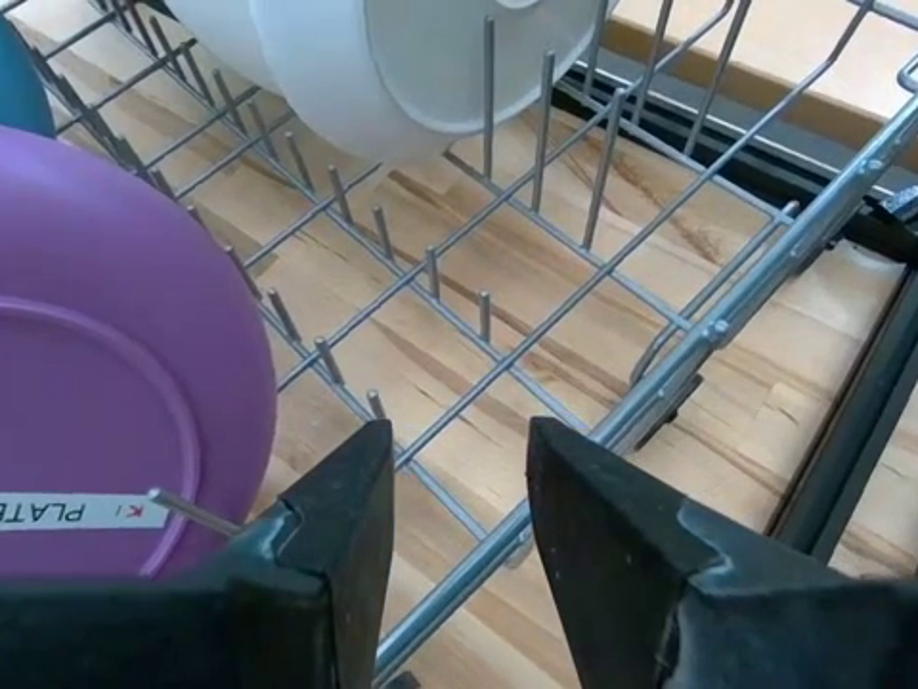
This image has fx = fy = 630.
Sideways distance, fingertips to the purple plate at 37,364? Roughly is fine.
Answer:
left: 10 cm
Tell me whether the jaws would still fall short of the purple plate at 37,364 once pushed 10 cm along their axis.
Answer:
no
